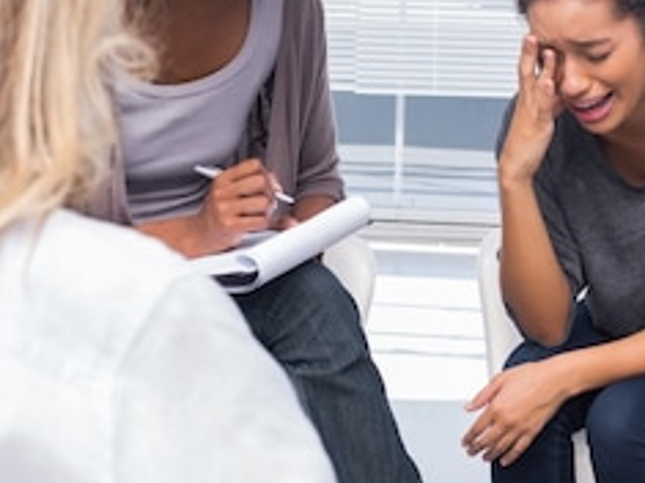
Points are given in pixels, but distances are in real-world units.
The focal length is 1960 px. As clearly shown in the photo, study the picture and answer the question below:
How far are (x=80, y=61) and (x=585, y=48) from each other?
1351mm

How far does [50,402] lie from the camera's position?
993 millimetres

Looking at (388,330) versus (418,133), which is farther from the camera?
(418,133)

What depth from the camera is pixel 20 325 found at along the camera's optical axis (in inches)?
39.5

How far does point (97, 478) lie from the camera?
39.3 inches

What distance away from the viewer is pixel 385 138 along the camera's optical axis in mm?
5201

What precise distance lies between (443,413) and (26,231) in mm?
2794

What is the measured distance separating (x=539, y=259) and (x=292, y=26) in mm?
439

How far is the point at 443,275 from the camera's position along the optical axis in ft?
15.9

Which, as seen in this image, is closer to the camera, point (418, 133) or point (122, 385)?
point (122, 385)

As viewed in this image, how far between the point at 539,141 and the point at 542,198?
0.38ft

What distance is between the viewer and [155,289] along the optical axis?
101 cm

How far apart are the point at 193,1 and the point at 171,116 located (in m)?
0.15

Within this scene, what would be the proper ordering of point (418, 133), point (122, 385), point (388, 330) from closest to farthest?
point (122, 385) < point (388, 330) < point (418, 133)

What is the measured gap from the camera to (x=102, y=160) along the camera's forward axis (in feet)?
3.61

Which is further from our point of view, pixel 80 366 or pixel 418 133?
pixel 418 133

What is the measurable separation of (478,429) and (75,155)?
134 cm

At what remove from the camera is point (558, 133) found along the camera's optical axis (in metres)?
2.49

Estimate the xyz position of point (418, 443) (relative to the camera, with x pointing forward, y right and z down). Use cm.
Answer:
(356, 17, 37)

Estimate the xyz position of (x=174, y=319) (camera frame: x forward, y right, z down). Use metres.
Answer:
(1.01, -0.08, 0.04)

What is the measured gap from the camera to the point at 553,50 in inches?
93.2

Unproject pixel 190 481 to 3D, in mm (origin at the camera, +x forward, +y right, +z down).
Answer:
(1010, -67, 123)

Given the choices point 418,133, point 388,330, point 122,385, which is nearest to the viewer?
point 122,385
